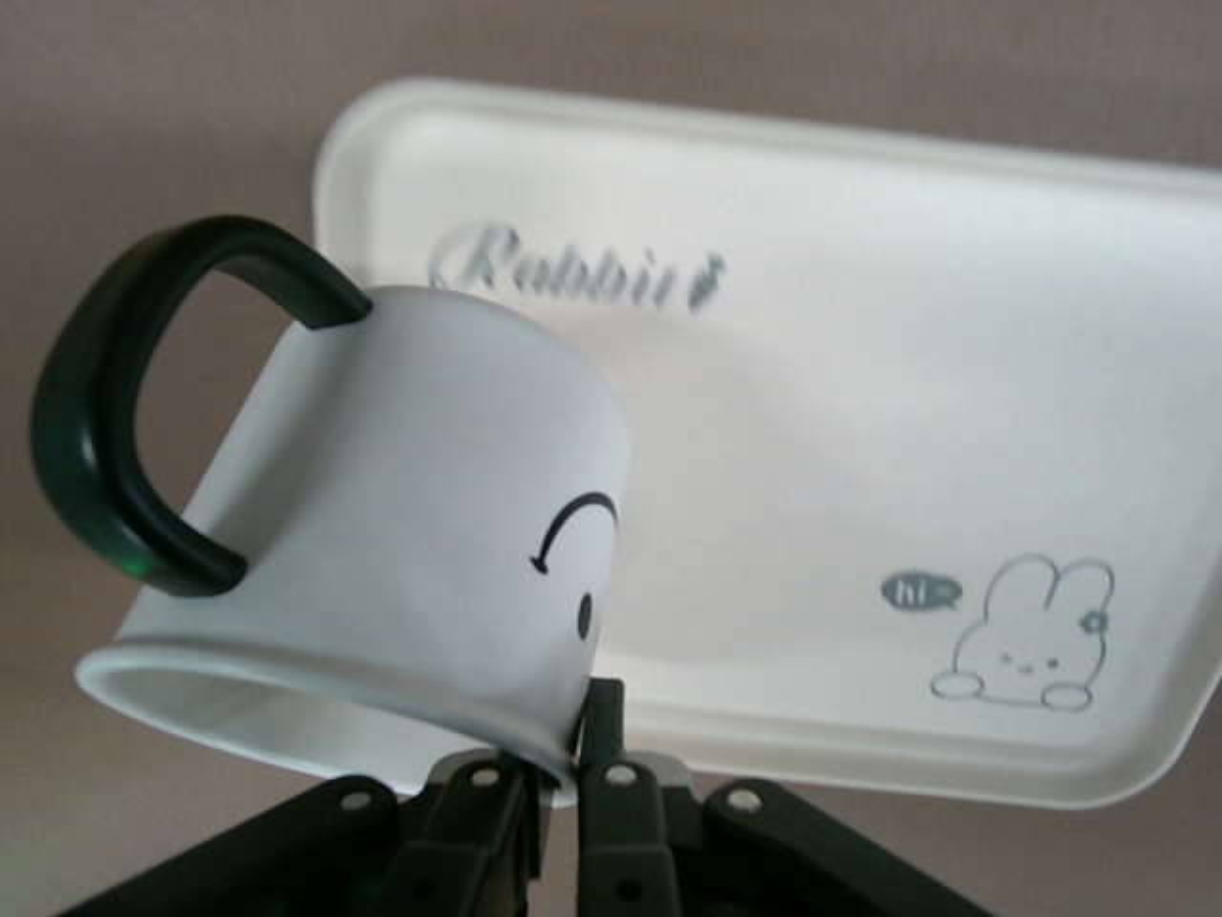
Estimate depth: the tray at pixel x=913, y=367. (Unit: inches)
8.8 in or so.
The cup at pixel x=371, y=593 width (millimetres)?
I'd put it at 100 mm.
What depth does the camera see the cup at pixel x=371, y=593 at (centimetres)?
About 11.5 cm from the camera.
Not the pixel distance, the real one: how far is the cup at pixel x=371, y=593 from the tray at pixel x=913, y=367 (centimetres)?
~17.4 cm
